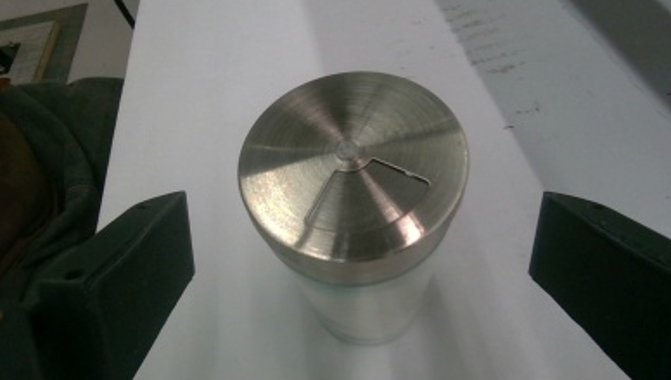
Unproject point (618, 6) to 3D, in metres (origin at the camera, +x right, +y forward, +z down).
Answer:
(0.207, 0.277, -0.135)

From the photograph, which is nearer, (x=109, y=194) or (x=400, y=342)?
(x=400, y=342)

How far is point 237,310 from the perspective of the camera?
0.599 feet

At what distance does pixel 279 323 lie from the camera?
178 mm

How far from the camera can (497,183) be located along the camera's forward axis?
20.5 cm

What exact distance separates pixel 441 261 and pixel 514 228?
0.041 meters

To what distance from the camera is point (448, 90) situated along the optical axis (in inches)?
9.64

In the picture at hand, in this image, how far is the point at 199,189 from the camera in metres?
0.221

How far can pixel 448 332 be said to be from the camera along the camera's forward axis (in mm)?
171

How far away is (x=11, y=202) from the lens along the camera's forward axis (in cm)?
42.2

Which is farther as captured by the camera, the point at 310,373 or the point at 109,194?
the point at 109,194

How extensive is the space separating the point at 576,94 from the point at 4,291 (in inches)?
23.15

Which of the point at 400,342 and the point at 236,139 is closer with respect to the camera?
the point at 400,342

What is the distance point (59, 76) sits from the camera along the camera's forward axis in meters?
1.321

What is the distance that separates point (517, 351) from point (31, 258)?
1.712ft

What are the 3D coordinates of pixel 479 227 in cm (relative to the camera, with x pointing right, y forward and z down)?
(7.3, 19.3, 1.9)

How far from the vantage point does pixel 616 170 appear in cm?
20.6

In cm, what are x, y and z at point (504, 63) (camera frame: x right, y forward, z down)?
(11.3, 25.3, -8.5)

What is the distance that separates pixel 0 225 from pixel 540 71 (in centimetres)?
55.6

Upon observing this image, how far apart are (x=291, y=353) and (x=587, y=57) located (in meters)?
0.260

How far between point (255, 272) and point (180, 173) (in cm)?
8.3
